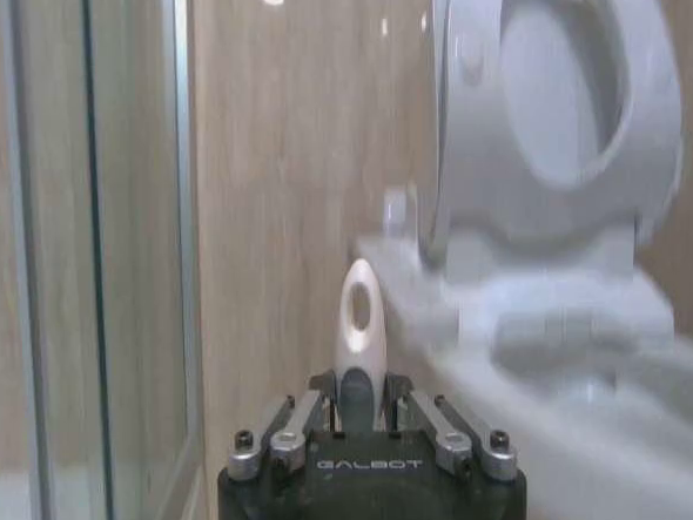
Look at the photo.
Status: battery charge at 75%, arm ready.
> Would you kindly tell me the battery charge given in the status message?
75%
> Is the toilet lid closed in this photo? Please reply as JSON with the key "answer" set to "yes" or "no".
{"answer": "no"}
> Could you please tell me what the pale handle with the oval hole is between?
The pale handle is between the jaws of the gripper.
> How far does the surface at <157, 468> lie from the point of view of this shot? Measure in mm.
Roughly 727 mm from the viewpoint.
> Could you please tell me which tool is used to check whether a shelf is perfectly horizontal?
A spirit level
> Need depth of the toilet brush at pixel <358, 322> from the camera. Measure in mm.
It's about 190 mm away.
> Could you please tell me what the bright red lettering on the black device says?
The lettering is whitish, not red; it says GALBOT.
